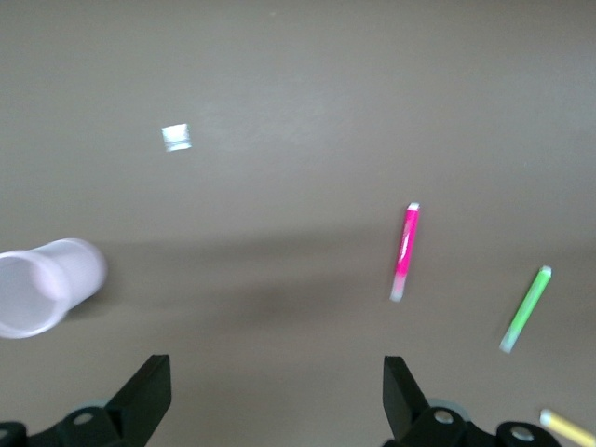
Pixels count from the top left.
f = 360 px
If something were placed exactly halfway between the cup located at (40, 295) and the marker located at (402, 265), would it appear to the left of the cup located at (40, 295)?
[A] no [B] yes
[A] no

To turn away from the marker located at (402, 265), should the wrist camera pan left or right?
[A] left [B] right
[A] left

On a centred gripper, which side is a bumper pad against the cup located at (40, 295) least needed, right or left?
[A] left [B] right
[B] right

